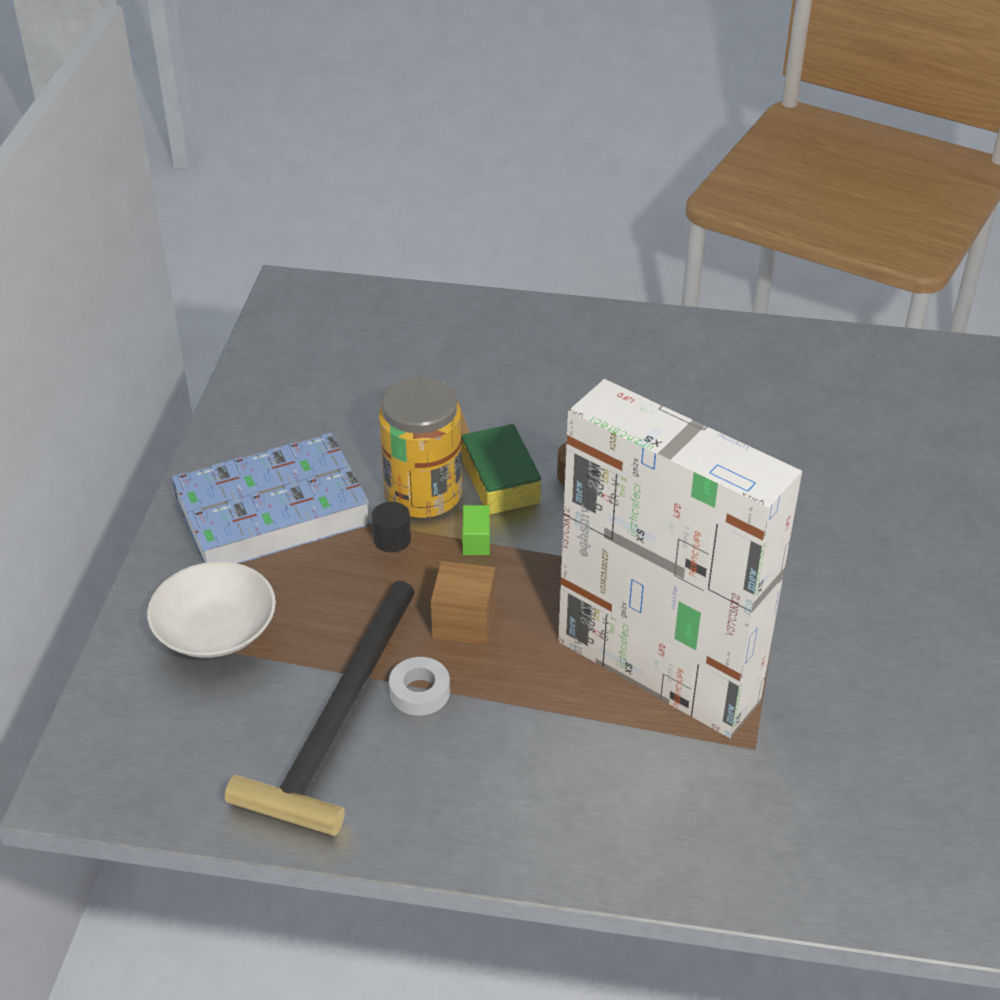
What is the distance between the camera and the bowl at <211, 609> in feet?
5
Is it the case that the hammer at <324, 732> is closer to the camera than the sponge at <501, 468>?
Yes
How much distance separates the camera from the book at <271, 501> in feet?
6
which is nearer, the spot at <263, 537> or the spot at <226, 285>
spot at <263, 537>
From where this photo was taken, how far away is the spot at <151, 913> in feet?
7
